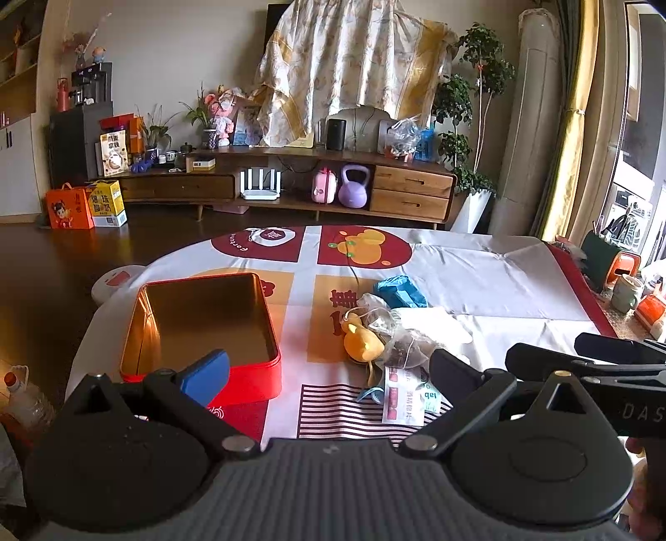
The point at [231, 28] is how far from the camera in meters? 1.50 m
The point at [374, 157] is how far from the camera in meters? 1.86 m
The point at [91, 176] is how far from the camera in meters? 1.69 m
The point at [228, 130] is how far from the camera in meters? 1.86 m
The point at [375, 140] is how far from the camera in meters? 1.97 m
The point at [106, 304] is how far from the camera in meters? 0.44 m
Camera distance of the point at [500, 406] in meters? 0.07 m
